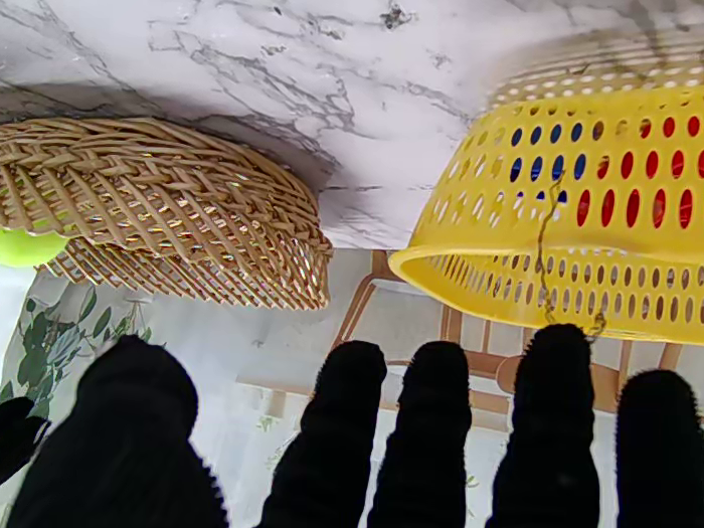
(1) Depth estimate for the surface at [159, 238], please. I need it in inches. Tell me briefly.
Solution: About 11.1 in from the camera.
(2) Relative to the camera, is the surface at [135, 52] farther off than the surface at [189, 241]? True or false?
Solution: False.
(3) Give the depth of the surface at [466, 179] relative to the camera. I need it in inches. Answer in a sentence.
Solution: The camera is 7.6 in from the surface at [466, 179].
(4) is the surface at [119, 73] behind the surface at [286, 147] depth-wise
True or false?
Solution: False.
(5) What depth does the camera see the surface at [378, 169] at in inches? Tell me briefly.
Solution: 12.3 in.
